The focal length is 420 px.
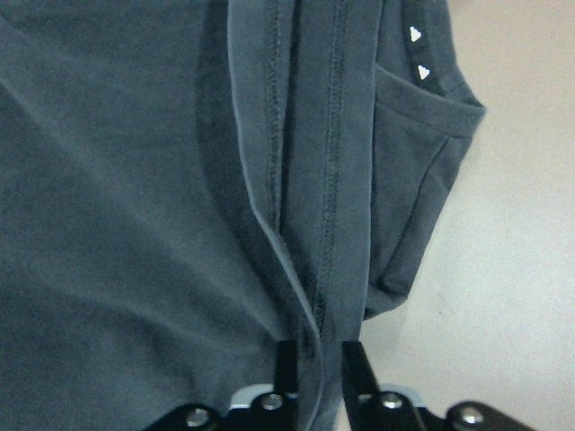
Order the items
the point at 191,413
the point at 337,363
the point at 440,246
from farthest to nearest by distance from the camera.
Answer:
the point at 440,246, the point at 337,363, the point at 191,413

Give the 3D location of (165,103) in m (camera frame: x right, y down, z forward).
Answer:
(-0.063, -0.056, 0.212)

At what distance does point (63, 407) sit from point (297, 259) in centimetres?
13.2

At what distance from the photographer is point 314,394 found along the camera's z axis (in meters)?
0.183

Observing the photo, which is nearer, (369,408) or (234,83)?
(369,408)

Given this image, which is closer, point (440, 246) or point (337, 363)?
point (337, 363)

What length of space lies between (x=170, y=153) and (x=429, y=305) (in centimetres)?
15.4

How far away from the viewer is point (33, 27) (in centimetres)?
20.0

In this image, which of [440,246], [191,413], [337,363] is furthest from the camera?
[440,246]

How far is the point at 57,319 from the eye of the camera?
0.659ft

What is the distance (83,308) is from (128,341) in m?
0.027

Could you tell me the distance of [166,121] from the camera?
8.32 inches

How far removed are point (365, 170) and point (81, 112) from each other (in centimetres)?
14.2

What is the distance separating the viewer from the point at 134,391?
7.91 inches

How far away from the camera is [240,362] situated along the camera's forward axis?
0.655ft

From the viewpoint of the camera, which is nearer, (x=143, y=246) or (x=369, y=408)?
(x=369, y=408)

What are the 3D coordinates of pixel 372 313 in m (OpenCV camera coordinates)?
(0.043, 0.051, 0.212)

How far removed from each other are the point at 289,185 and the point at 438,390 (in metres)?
0.130

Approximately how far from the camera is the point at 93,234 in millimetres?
204

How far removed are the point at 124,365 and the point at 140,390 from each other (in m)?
0.014

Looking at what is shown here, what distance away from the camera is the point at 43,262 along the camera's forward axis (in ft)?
0.656

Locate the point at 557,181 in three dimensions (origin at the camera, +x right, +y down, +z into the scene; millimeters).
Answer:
(143, -17, 220)

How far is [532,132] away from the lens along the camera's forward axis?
0.221m
